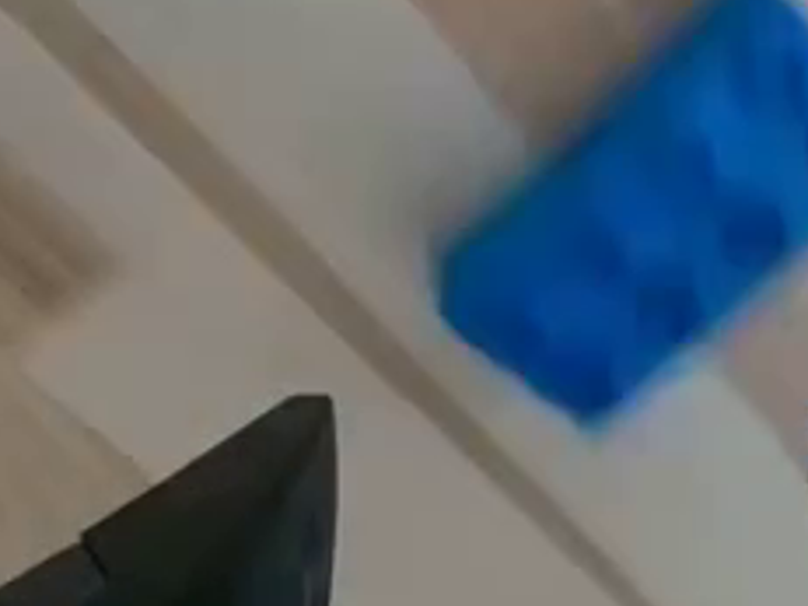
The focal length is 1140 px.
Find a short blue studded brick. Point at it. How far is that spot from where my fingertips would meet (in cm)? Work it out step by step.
Where the fingertips would meet: pixel (593, 444), depth ≈ 10.9 cm
Short blue studded brick: pixel (673, 232), depth ≈ 16.2 cm
Ahead = object depth − fingertip depth = 16.2 − 10.9 = 5.3 cm
Right of the fingertips ≈ 1.7 cm
Down from the fingertips ≈ -2.1 cm
Distance = √(ahead² + right² + down²) = √(5.3² + 1.7² + (-2.1)²) = 5.9 cm
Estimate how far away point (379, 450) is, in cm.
19.8
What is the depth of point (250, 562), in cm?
7.8
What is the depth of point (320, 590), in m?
0.098
